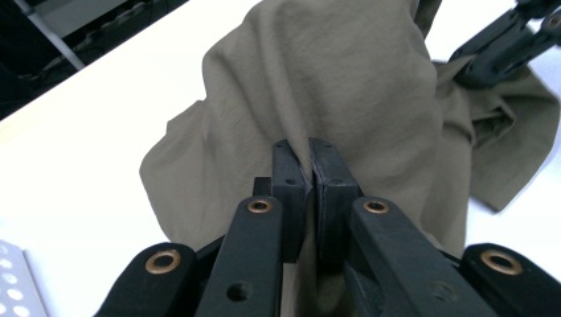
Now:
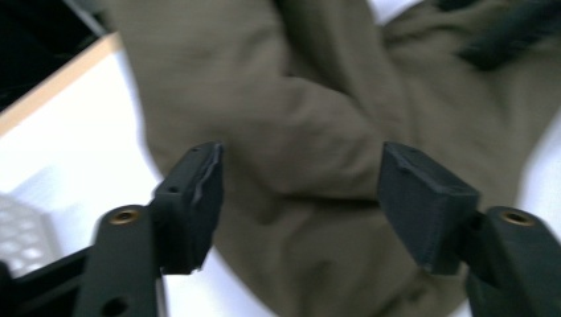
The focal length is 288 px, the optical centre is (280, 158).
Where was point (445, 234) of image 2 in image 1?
on the gripper
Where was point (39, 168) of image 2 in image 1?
[14, 201]
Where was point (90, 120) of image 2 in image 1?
[74, 151]
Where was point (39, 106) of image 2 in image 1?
[13, 135]
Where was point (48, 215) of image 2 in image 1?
[26, 253]
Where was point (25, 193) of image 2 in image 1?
out of view
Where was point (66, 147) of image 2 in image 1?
[47, 179]
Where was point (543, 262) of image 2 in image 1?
on the gripper
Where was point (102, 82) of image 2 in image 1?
[86, 112]
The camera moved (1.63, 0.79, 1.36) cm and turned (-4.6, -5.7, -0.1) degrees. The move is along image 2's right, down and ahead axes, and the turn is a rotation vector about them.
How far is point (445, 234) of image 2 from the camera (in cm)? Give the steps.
In image 1: it moves with the camera, so can't triangulate
Depth by eye ≈ 6.9 cm
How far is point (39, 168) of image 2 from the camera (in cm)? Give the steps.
In image 1: (14, 201)
Lens distortion: small
Without the rotation = (14, 201) rotated by (4.6, 5.7, 0.1) degrees = (65, 175)
Shift in x = 65 - 39 = 26 px
Pixels from centre = 65 - 280 = -215 px
Depth = (focal length · move right - pixels from centre · move ahead) / shift = (288 · 1.63 - (-215) · 1.36) / 26 = (469.44 - (-292.4)) / 26 = 761.84 / 26 = 29.3 cm
